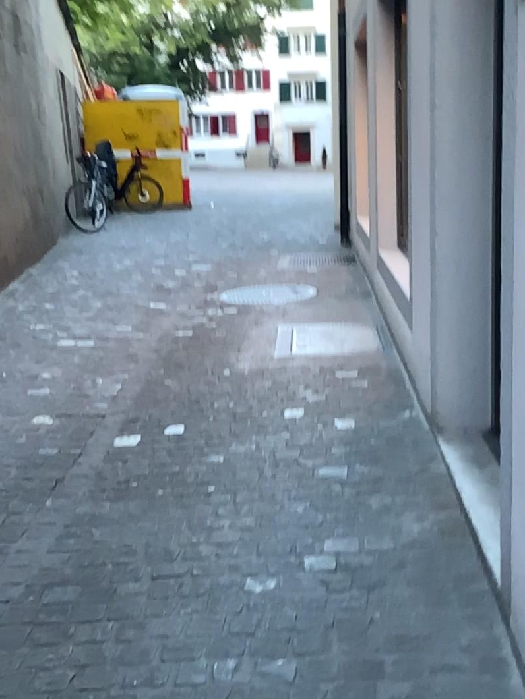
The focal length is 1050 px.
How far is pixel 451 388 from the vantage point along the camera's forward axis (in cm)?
388

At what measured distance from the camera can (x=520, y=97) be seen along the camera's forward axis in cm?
204

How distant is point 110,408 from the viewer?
4591 millimetres

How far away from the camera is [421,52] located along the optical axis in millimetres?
3723

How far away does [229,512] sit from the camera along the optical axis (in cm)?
334

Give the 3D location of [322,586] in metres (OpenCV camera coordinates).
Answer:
(0.16, 0.62, 2.79)

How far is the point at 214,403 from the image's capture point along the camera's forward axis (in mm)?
4549

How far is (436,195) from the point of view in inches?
149

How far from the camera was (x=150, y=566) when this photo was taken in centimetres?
298

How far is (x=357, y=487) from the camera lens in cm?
345

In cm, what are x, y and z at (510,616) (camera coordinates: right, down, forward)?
(55, 59, 234)
